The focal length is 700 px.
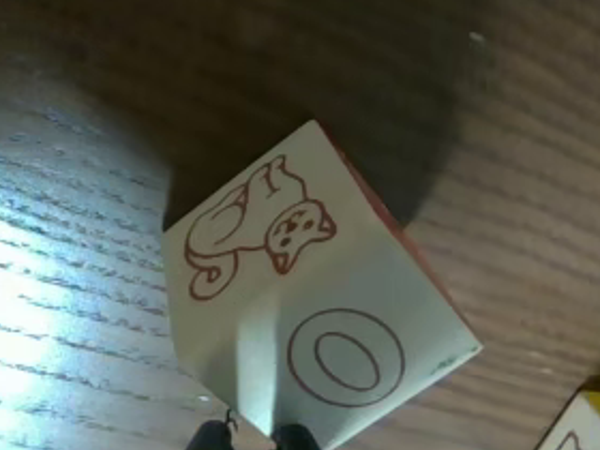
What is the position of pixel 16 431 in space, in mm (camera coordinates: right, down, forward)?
(-50, 36, 120)

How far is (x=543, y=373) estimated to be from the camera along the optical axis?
0.489 feet

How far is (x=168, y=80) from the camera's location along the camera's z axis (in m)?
0.10

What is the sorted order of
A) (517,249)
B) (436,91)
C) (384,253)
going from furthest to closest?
(517,249), (436,91), (384,253)

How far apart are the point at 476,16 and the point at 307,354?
0.06 meters

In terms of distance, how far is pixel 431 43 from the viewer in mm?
104

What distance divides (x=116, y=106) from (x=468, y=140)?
0.184 feet

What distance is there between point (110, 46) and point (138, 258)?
0.112 ft

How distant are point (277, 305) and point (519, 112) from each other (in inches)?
2.15

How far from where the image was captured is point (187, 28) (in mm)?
93

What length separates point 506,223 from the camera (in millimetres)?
126

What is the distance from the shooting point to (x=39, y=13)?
0.09 m

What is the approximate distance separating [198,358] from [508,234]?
65 millimetres

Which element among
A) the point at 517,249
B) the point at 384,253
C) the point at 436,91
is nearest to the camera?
the point at 384,253

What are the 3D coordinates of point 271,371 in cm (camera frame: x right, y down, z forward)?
(-0.4, 1.9, 9.0)

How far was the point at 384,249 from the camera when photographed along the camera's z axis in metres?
0.09

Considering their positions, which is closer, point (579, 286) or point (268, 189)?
point (268, 189)

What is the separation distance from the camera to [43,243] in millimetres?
103

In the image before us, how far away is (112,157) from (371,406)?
1.97 inches

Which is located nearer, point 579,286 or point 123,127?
point 123,127

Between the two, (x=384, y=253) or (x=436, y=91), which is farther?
(x=436, y=91)

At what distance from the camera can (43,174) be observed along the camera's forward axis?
9.8cm

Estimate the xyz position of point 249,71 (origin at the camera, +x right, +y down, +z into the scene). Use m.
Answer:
(-0.007, -0.022, 0.098)
